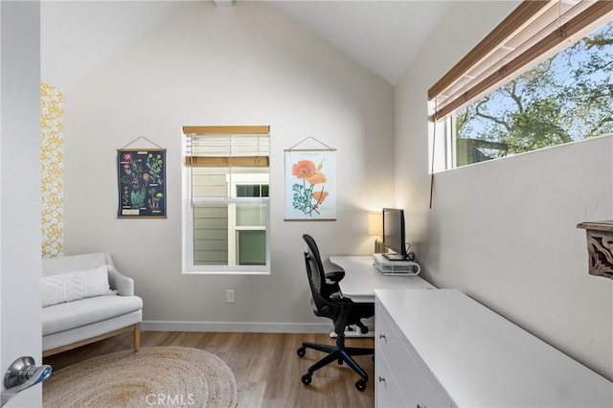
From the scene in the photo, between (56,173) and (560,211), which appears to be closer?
(560,211)

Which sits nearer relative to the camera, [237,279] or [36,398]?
[36,398]

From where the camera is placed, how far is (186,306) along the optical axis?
3.06m

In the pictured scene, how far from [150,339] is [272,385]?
1.43 m

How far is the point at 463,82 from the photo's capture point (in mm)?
1753

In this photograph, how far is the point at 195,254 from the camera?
322 cm

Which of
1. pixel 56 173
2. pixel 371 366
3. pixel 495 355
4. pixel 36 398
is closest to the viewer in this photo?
pixel 36 398

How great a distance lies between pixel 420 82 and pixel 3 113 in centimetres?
238

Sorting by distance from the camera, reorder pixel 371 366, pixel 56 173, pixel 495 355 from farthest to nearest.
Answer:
pixel 56 173 → pixel 371 366 → pixel 495 355

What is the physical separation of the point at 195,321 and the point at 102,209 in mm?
1492

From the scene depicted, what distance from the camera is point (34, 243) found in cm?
68

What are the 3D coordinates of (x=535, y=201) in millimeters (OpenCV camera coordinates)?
(867, -9, 1137)

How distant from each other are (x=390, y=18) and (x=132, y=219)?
2.96m

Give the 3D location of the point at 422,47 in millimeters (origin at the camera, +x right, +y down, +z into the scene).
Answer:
(865, -1164, 2234)

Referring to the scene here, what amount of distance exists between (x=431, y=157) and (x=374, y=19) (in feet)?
3.75

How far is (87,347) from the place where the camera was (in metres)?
2.71

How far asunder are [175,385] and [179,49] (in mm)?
3029

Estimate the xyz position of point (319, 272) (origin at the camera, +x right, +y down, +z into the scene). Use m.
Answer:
(0.09, 0.49, 2.13)

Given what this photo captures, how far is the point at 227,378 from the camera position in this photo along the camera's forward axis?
2.22 m

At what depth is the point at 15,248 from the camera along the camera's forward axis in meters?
0.62

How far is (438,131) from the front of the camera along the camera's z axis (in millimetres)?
2084

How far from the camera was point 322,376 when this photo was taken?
223cm

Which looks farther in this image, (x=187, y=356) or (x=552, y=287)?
(x=187, y=356)
